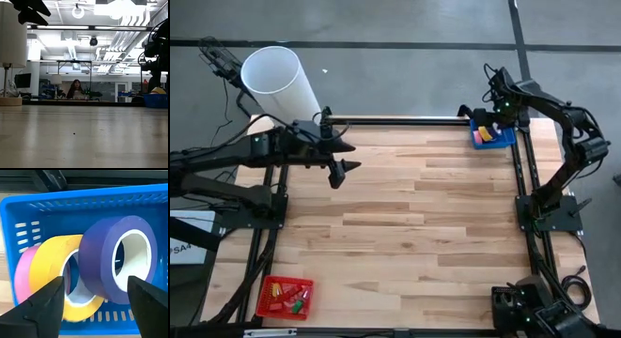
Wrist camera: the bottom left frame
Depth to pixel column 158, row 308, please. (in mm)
It's about 72 millimeters away.
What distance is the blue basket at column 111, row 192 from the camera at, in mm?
Its depth is about 116 millimeters.
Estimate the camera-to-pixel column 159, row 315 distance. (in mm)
Around 71 millimeters.
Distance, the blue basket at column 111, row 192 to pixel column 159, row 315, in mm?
Around 80 millimeters.
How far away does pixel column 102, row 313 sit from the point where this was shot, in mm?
That's 160 millimeters.
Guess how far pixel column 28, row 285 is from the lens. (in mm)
That's 114 millimeters.
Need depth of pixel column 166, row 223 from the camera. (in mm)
Pixel column 166, row 223 sits about 171 millimeters away.
